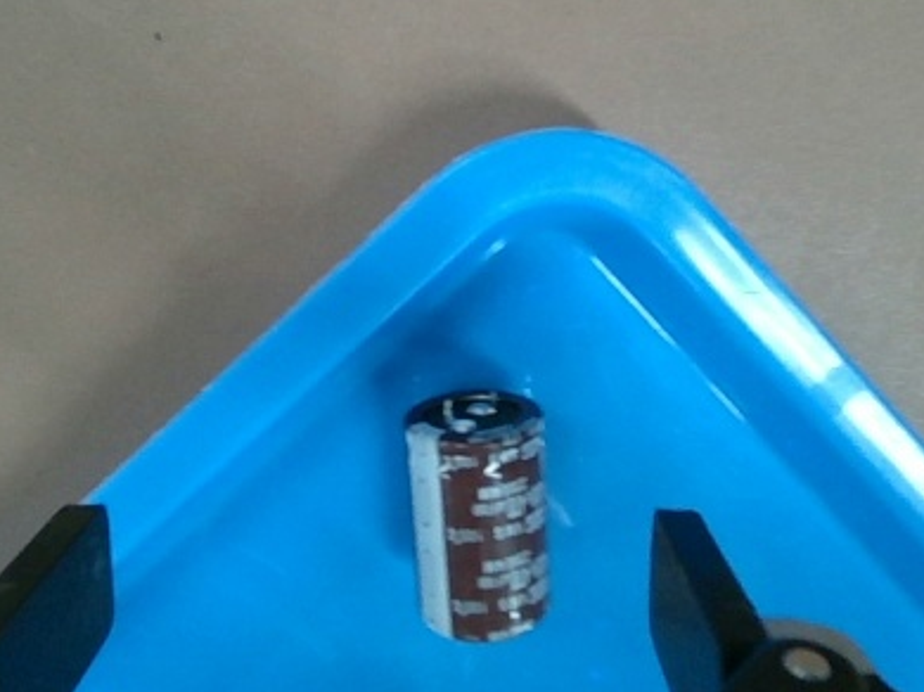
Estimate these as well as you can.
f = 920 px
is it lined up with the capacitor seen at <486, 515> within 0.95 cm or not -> No.
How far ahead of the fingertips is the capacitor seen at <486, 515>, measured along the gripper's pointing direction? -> 23 mm.
